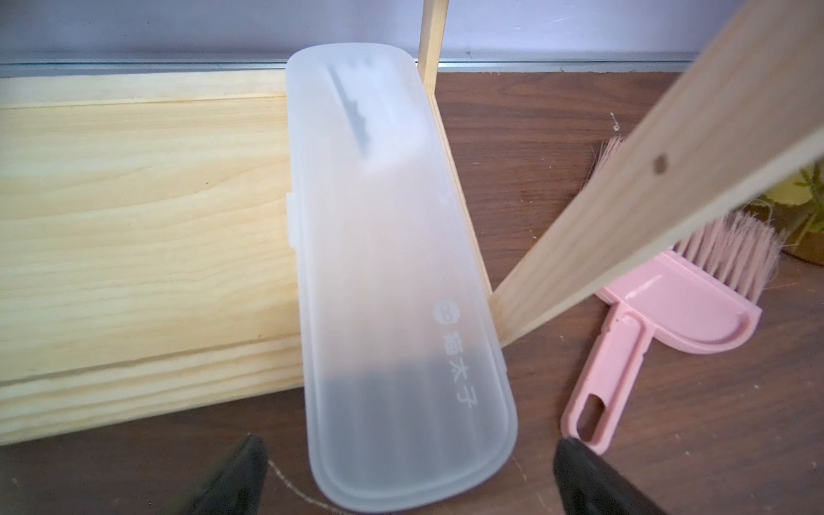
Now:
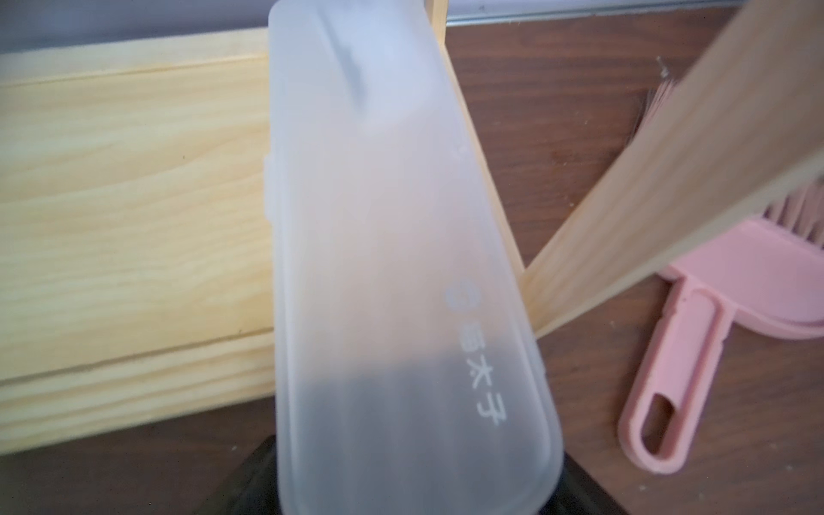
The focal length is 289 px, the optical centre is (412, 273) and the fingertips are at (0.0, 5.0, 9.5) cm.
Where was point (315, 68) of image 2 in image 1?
[325, 115]
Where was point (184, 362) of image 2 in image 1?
[214, 360]
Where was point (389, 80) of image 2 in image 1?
[387, 129]
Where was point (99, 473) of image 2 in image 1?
[133, 453]
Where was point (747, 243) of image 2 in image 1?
[669, 276]
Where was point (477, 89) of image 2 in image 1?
[461, 132]
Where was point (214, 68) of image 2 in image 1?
[233, 103]
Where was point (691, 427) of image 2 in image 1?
[615, 420]
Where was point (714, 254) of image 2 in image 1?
[642, 283]
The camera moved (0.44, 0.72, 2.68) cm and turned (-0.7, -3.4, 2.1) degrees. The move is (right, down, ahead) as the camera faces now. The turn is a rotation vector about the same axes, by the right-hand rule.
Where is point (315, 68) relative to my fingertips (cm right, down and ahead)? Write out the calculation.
Match in image 1: (325, 115)
Lens distortion: small
With the camera's turn undone = (325, 115) rotated by (0.7, 3.4, -2.1) degrees = (337, 116)
Shift in y = 116 - 68 = 48 px
Pixels from centre = 116 - 273 = -157 px
Depth = (focal length * move down - pixels from centre * move ahead) / shift = (289 * 0.72 - (-157) * 2.68) / 48 = (208.08 - (-420.76)) / 48 = 628.84 / 48 = 13.1 cm
Right of the camera ~ -4.4 cm
Down from the camera ~ -8.8 cm
Offset = (right, down, depth) - fingertips = (-4.4, -8.8, 13.1) - (0.0, 5.0, 9.5) = (-4.4, -13.8, 3.6) cm
Is that point where the fingertips would close? no
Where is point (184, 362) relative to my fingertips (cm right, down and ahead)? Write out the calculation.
Match in image 1: (214, 360)
Lens distortion: small
With the camera's turn undone = (214, 360) rotated by (0.7, 3.4, -2.1) degrees = (242, 360)
Shift in x = 242 - 184 = 58 px
Pixels from centre = 242 - 412 = -170 px
Depth = (focal length * move right - pixels from centre * move ahead) / shift = (289 * 0.44 - (-170) * 2.68) / 58 = (127.16 - (-455.6)) / 58 = 582.76 / 58 = 10.0 cm
Right of the camera ~ -7.9 cm
Down from the camera ~ 2.9 cm
Offset = (right, down, depth) - fingertips = (-7.9, 2.9, 10.0) - (0.0, 5.0, 9.5) = (-7.9, -2.1, 0.5) cm
Is that point where the fingertips would close? no
